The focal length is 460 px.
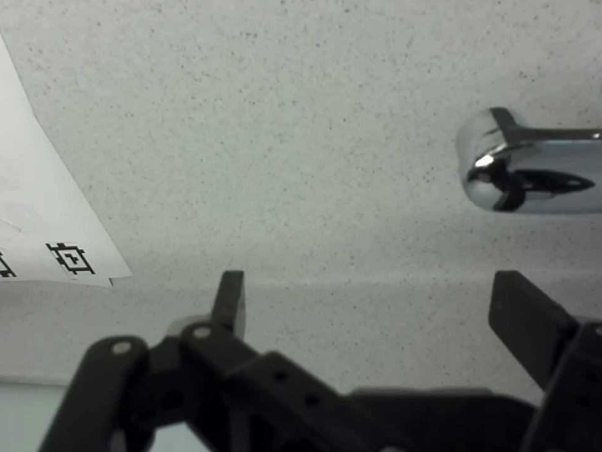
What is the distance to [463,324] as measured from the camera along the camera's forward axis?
319 millimetres

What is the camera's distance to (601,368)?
0.319 ft

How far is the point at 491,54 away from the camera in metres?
0.247

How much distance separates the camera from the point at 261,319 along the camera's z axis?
0.364m

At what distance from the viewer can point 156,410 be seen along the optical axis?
0.111 m

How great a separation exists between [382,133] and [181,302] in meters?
0.230

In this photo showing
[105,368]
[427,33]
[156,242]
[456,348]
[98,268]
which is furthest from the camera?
[98,268]

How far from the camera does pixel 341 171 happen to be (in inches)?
12.23

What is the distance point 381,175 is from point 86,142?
215 mm

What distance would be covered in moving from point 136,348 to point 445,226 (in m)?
0.259

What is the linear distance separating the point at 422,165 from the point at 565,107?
0.266 ft

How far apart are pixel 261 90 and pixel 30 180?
220 millimetres

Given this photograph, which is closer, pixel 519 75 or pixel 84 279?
pixel 519 75

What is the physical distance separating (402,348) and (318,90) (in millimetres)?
178

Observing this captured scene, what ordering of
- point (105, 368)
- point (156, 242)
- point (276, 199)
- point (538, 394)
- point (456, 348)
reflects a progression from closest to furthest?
point (105, 368) < point (538, 394) < point (456, 348) < point (276, 199) < point (156, 242)

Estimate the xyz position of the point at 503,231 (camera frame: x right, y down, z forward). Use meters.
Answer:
(0.136, 0.004, 0.316)

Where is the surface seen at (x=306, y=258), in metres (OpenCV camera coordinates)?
(0.004, 0.026, 0.368)

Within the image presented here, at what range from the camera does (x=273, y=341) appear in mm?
344

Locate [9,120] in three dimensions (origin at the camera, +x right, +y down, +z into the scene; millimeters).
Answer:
(-218, -79, 333)

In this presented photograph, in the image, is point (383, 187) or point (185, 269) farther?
point (185, 269)

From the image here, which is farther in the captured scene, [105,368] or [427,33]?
[427,33]

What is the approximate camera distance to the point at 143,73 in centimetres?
29.0

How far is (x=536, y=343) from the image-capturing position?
135mm
